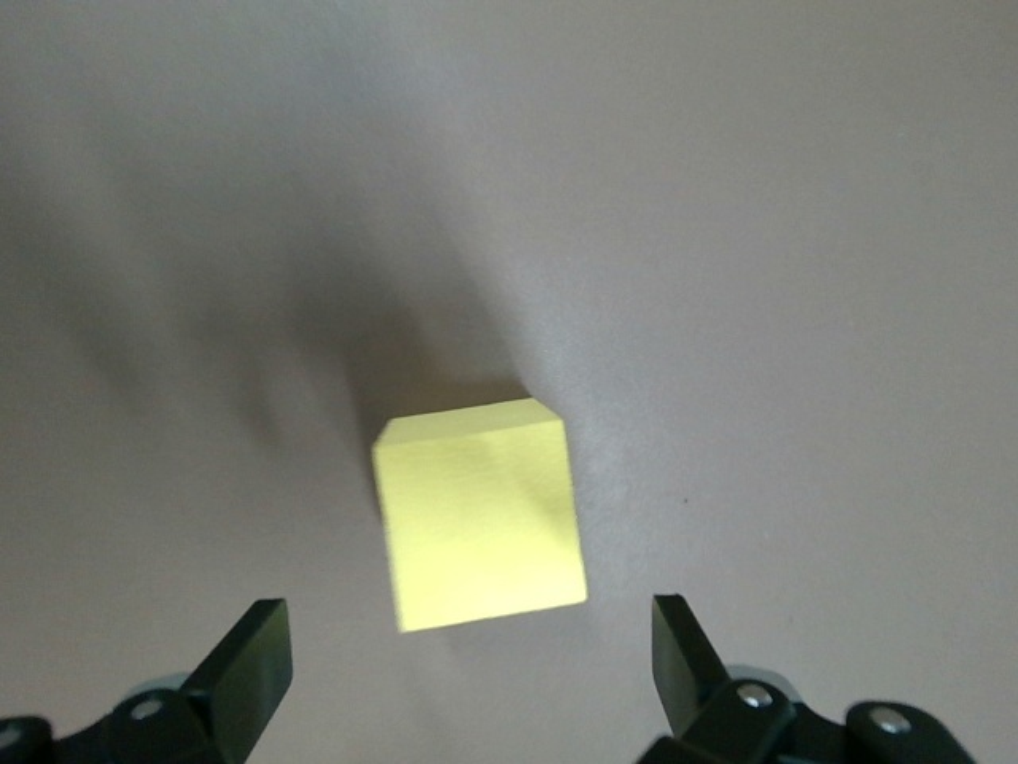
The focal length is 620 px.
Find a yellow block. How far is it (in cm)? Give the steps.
Position in the image: (477, 519)
Endpoints: (384, 528), (573, 499)
Size in pixels = √((573 − 384)² + (528 − 499)²) = 191 px
Physical size ≈ 6.0 cm
Depth = focal length × physical size ÷ size in pixels = 620 × 6.0 ÷ 191 = 19.5 cm
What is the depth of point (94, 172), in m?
0.229
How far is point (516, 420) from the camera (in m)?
0.205
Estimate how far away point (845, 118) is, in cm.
25.4
